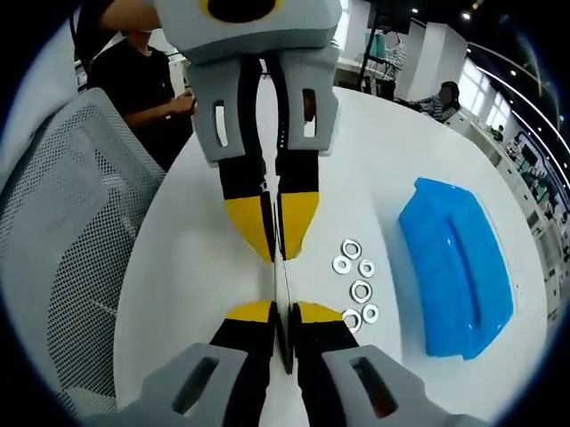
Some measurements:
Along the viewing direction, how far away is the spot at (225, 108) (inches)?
approx. 3.2 inches
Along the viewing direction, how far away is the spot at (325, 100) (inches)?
approx. 3.2 inches
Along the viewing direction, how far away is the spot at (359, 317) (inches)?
approx. 4.6 inches
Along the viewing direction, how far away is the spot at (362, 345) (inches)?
approx. 4.1 inches
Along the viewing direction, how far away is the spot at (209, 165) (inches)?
approx. 3.7 inches
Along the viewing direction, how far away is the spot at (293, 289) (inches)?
approx. 5.1 inches
